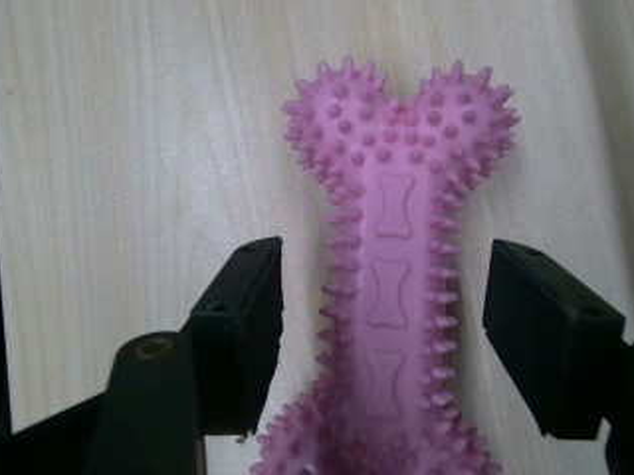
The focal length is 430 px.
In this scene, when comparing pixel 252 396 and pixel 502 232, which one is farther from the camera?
pixel 502 232

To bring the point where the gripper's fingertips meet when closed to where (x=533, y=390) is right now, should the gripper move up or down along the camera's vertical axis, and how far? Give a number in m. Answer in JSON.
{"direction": "down", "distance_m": 0.021}

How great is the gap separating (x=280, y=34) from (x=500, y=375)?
0.409 feet

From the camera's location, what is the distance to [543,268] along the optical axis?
3.12 inches

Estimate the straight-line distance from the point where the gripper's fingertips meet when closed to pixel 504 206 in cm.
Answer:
4.4

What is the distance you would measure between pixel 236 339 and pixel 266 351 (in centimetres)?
1.7

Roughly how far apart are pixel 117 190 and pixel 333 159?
0.077 metres

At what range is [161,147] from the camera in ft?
0.465

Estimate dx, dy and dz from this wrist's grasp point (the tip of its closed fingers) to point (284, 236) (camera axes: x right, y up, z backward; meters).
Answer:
(-0.025, 0.007, -0.021)

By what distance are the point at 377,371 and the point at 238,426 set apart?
3.7cm

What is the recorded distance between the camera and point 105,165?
0.472 feet

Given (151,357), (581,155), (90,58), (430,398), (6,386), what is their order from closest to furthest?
(151,357)
(430,398)
(581,155)
(90,58)
(6,386)

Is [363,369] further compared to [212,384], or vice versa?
[363,369]

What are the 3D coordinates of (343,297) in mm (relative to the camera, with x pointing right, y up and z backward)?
(7, -14, -103)

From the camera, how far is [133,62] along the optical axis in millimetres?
146

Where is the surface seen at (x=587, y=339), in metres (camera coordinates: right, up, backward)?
(0.042, -0.016, -0.063)

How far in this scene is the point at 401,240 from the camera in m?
0.100

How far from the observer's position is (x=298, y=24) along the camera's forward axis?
13.9 centimetres

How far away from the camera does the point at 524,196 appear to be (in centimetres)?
12.3

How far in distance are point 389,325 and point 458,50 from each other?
89 mm

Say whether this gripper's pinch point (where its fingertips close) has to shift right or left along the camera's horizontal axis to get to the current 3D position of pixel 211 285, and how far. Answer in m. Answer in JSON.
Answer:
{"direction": "left", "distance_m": 0.034}

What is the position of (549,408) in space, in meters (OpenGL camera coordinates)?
(0.039, -0.029, -0.070)

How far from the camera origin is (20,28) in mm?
153

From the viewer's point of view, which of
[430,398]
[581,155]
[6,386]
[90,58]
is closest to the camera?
[430,398]

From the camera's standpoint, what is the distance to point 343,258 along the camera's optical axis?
0.104 metres

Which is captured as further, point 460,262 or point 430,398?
point 460,262
